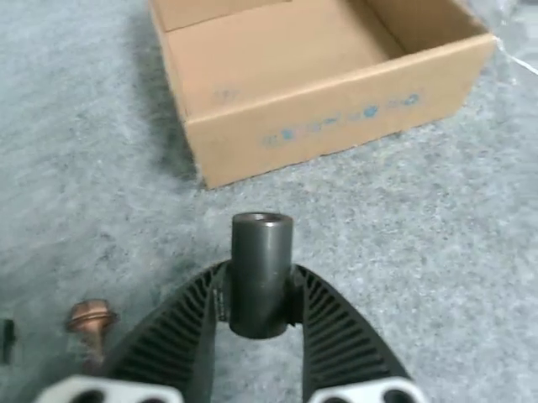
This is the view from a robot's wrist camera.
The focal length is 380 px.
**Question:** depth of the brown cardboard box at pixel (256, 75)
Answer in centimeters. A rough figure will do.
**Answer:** about 25cm

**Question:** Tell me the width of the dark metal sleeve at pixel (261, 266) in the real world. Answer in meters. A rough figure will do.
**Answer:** about 0.02m

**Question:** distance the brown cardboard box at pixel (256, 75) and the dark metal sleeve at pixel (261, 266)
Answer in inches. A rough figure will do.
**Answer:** about 7in

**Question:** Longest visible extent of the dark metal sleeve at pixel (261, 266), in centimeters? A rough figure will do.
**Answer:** about 4cm

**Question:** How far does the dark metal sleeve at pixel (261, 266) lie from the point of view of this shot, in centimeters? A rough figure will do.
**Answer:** about 11cm

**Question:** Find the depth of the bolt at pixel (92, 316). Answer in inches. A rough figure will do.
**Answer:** about 6in

